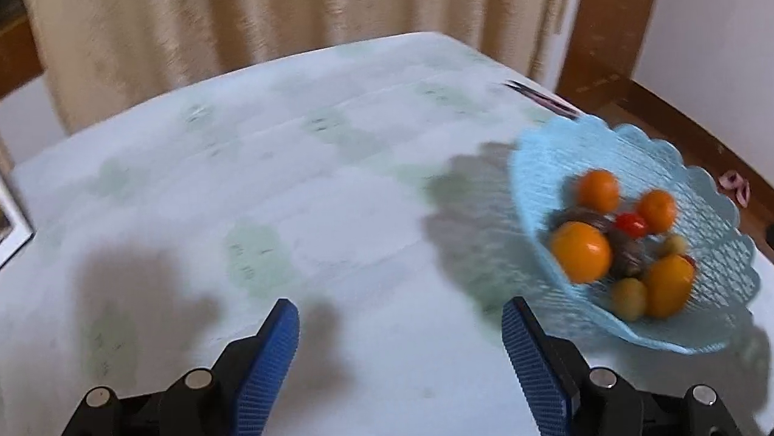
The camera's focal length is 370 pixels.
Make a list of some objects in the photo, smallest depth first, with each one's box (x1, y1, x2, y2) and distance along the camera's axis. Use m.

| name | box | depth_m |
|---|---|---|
| orange fruit | [643, 255, 696, 318] | 0.194 |
| brown round fruit | [611, 278, 648, 322] | 0.208 |
| orange fruit | [550, 222, 612, 284] | 0.211 |
| brown round fruit | [659, 234, 689, 256] | 0.234 |
| small red tomato | [614, 213, 648, 239] | 0.241 |
| orange fruit | [637, 189, 677, 234] | 0.248 |
| orange fruit | [576, 169, 620, 214] | 0.259 |
| light blue plastic basket | [509, 116, 759, 353] | 0.279 |

